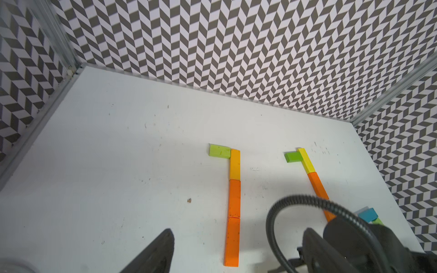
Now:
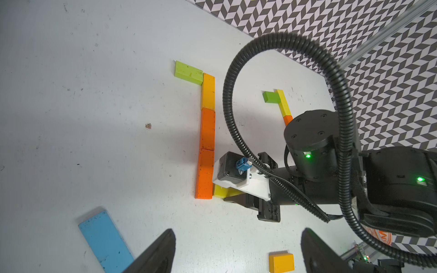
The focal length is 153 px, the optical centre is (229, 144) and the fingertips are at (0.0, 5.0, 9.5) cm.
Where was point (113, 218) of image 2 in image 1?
out of view
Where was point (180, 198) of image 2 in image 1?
[211, 266]
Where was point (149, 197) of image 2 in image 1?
[186, 264]
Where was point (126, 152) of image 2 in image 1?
[173, 225]
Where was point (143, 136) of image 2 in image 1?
[185, 210]
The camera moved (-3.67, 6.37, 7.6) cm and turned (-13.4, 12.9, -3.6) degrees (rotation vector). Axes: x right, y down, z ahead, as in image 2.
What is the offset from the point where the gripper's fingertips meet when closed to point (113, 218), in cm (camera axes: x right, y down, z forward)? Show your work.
Match in image 1: out of view, so can't triangulate
Estimated depth: about 21.6 cm
Right of the camera: about -16.6 cm
Down from the camera: about 9.8 cm
From the fingertips = (right, down, depth) - fingertips = (-16.6, 9.8, 21.6) - (0.0, 5.0, 9.5) = (-16.6, 4.8, 12.1) cm
If I closed now, would that point be between the fingertips? no
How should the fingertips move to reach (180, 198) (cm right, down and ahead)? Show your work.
Match in image 1: (211, 266)
Lens distortion: small, but non-square pixels can throw off triangulation
Estimated depth: about 26.8 cm
Right of the camera: about -8.8 cm
Down from the camera: about 8.9 cm
From the fingertips = (right, down, depth) - fingertips = (-8.8, 8.9, 26.8) - (0.0, 5.0, 9.5) = (-8.8, 3.9, 17.3) cm
If I closed now, would that point be between the fingertips? no
